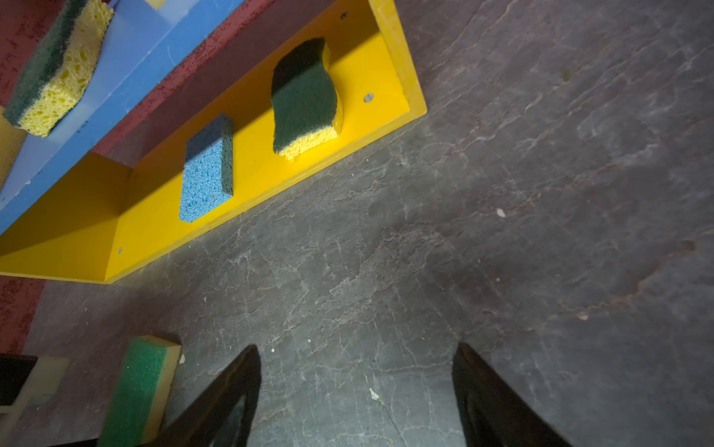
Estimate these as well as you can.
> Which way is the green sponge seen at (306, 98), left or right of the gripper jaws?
left
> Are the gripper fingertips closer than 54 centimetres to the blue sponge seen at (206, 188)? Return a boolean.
true
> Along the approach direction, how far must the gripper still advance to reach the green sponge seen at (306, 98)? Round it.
19 centimetres
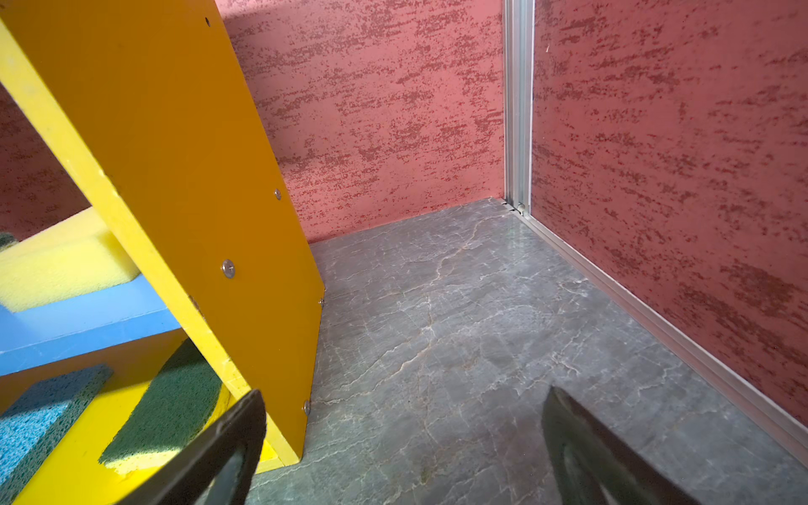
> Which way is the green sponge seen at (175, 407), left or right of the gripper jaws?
left
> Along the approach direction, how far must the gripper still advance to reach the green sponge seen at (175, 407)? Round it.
8 centimetres
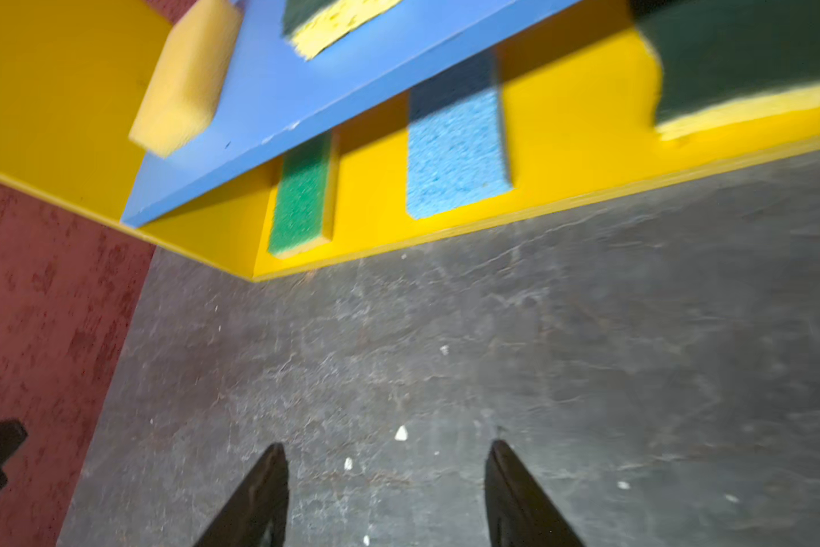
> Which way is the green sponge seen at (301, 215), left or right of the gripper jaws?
left
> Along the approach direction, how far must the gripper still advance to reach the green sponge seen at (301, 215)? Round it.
27 centimetres
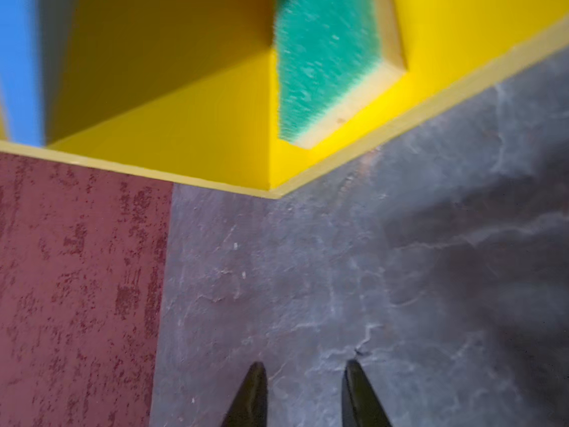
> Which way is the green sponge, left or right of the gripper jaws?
right
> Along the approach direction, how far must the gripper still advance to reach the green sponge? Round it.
10 centimetres
